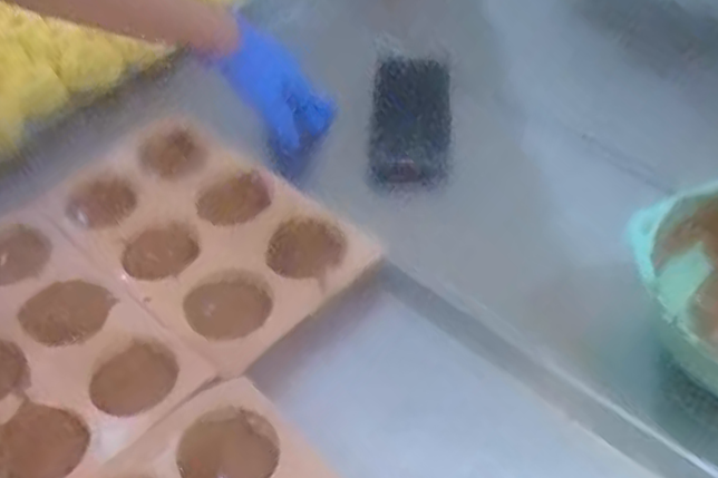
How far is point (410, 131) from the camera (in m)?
0.778
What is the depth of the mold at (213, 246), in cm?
67.0
